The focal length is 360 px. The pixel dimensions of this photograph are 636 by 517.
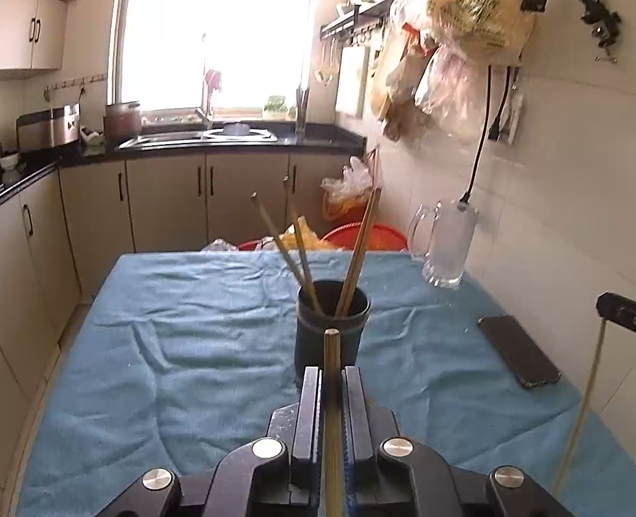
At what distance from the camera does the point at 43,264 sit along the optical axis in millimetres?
1193

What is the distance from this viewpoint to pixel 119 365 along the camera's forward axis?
1.266 ft

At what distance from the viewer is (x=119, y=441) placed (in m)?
0.290

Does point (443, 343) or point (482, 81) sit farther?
point (482, 81)

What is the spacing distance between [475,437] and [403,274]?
0.381m

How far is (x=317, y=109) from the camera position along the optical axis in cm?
193.5

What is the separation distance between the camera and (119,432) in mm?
300

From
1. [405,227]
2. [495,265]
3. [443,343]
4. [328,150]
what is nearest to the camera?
[443,343]

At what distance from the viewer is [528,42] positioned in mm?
582

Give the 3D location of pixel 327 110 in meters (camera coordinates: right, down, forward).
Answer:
(0.047, -0.856, 1.944)

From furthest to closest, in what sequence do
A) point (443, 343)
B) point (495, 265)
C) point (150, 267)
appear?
1. point (495, 265)
2. point (150, 267)
3. point (443, 343)

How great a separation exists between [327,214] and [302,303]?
1.116 meters

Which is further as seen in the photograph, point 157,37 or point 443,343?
point 157,37

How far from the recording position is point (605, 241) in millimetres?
469

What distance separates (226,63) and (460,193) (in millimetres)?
1633

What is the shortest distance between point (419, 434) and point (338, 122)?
186.9 cm

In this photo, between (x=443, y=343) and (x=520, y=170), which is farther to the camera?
(x=520, y=170)

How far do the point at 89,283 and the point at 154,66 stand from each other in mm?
1290

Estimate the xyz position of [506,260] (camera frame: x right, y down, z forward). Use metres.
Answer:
(0.428, -0.001, 0.737)

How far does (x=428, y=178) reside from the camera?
1.066 m

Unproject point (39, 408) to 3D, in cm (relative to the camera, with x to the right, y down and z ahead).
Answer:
(-110.2, 55.1, 98.5)

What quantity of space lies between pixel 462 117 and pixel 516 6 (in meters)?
0.328

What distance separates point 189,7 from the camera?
5.327ft
